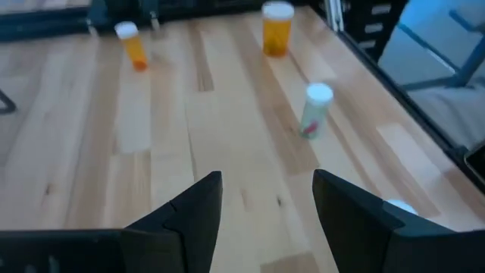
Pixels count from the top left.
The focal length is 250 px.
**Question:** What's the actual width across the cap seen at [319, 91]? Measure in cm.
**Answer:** 2.6 cm

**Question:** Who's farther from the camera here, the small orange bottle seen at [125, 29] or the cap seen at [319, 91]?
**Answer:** the small orange bottle

